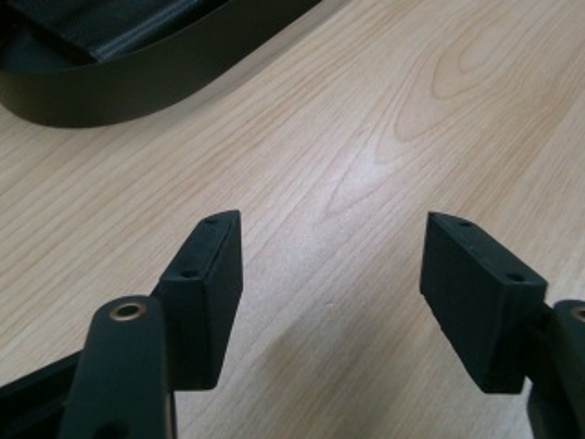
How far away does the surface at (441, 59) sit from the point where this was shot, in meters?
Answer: Maybe 0.185 m.
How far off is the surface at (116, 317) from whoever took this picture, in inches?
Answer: Roughly 2.5 in from the viewpoint.
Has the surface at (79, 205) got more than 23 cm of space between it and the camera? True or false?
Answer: False.
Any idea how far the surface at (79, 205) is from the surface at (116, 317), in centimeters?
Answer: Approximately 11.4 cm.
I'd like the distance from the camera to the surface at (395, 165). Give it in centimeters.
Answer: The depth is 15.5 cm.
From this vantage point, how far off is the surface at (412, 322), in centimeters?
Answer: It's roughly 12.1 cm from the lens.
